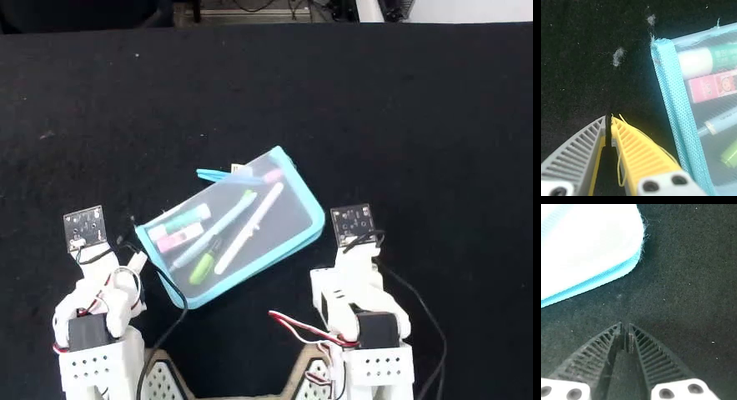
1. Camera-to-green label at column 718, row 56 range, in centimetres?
From the viewpoint of this photo, the green label at column 718, row 56 is 14.6 cm away.
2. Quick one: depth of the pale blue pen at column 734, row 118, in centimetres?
Measured from the camera, the pale blue pen at column 734, row 118 is 14.9 cm away.
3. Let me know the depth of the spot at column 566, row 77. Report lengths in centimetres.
Judging by eye, the spot at column 566, row 77 is 13.4 cm from the camera.
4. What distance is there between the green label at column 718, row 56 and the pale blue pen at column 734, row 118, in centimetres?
Measured in 3D, the distance from the green label at column 718, row 56 to the pale blue pen at column 734, row 118 is 4.9 cm.
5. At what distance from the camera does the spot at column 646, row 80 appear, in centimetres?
From the lens, the spot at column 646, row 80 is about 14.2 cm away.
